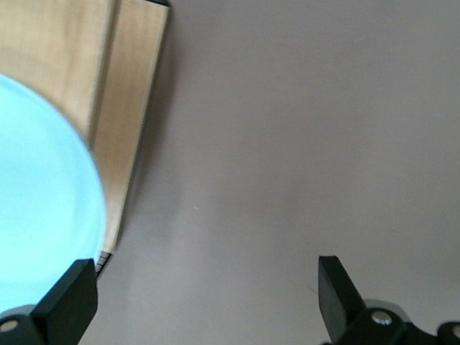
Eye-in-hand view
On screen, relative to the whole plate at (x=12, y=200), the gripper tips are lower.
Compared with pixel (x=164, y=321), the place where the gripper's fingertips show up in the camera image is higher.
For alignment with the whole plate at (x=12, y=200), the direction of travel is left.
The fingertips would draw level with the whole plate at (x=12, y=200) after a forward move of 10.2 centimetres.
